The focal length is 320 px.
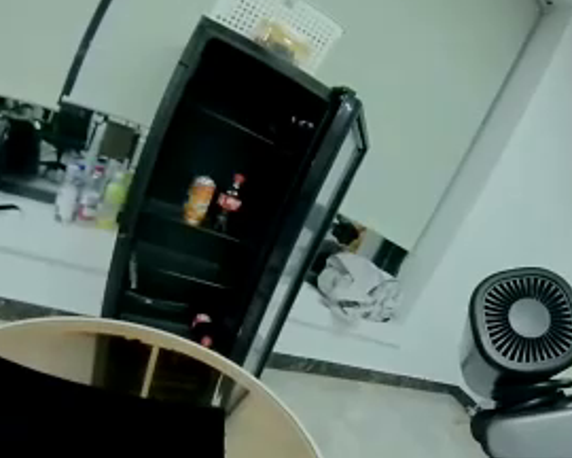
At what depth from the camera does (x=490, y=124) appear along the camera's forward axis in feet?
5.433

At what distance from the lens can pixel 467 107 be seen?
64.19 inches

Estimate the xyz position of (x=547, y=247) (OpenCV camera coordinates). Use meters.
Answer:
(1.844, 0.008, 1.881)

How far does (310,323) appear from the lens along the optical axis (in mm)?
1452

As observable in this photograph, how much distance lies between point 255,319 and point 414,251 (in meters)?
1.250

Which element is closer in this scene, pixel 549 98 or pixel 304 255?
pixel 304 255

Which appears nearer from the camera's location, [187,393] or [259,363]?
[187,393]

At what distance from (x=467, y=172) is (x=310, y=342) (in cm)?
127.2

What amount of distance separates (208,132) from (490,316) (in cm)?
82.5

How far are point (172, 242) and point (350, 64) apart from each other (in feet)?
3.415

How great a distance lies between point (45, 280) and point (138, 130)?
636mm

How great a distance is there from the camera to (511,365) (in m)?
0.147

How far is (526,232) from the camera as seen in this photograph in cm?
175.5

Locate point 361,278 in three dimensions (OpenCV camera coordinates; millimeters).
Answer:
(363, 232, 1522)

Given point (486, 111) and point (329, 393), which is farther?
point (486, 111)

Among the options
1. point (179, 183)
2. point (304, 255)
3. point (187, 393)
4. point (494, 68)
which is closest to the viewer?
point (187, 393)

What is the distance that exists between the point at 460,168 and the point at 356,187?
670 millimetres

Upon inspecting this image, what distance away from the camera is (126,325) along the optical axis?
566 mm

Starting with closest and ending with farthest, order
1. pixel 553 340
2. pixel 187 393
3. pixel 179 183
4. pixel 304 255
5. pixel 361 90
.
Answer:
pixel 553 340 < pixel 187 393 < pixel 179 183 < pixel 304 255 < pixel 361 90

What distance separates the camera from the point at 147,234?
3.277 feet

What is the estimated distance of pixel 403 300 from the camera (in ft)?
5.617

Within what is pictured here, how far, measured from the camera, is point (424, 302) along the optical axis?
1.650m

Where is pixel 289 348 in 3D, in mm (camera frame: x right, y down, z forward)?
(6, 563, 1456)
